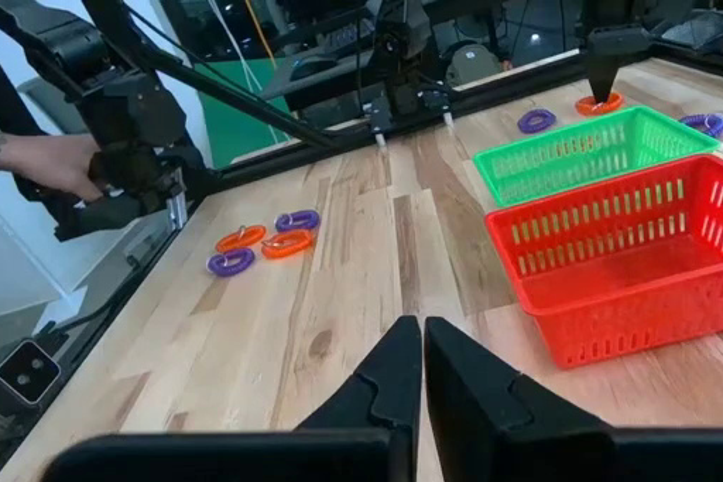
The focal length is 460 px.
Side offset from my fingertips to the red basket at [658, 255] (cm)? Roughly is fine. right by 19
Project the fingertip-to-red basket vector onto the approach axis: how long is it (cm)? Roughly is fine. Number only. 20
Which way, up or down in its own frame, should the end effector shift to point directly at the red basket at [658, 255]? down
